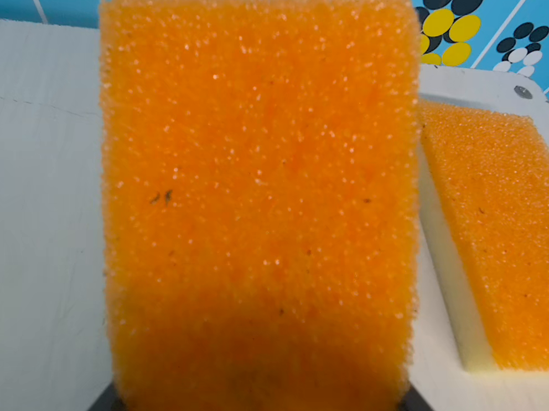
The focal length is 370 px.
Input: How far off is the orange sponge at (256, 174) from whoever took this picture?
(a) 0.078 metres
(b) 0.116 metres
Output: a
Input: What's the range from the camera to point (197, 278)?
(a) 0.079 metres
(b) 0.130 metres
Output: a
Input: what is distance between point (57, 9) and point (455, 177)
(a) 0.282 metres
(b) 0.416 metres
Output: b
